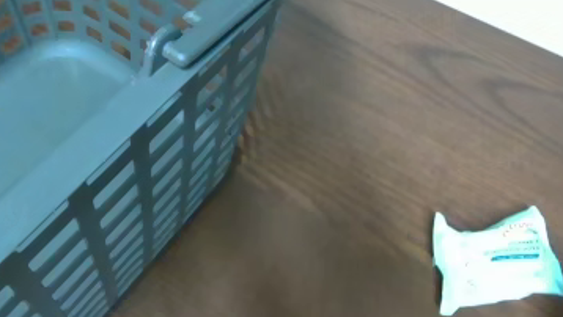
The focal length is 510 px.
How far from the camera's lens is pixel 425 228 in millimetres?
478

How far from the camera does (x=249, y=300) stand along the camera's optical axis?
1.368 feet

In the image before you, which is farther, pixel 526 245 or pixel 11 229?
pixel 526 245

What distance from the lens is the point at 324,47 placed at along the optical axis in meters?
0.583

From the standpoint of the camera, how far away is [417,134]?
0.537m

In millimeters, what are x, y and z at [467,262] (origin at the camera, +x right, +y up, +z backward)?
(155, -87, -425)

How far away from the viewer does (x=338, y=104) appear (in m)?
0.542

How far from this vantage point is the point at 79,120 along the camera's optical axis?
464 mm

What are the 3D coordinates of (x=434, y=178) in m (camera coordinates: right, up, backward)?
(0.150, -0.020, -0.509)

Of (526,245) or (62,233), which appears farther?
(526,245)

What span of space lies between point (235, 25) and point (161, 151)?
0.080 meters

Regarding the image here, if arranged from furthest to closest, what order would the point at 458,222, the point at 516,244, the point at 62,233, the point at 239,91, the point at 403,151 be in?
the point at 403,151 → the point at 458,222 → the point at 516,244 → the point at 239,91 → the point at 62,233

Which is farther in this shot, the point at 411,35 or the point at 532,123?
the point at 411,35

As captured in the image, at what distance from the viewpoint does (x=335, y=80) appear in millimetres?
560

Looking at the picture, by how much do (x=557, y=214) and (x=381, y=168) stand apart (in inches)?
7.05

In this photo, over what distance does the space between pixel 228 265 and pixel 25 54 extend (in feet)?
0.931

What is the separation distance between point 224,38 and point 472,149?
0.403m

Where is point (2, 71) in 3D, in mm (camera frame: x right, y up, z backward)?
(-261, 82, -472)

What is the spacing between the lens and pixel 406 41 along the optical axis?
1.995ft

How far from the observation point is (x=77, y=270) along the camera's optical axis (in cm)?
25.1

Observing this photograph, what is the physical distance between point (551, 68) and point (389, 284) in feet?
1.167

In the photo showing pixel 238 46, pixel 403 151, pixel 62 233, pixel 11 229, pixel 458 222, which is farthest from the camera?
pixel 403 151

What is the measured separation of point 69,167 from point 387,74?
1.522ft
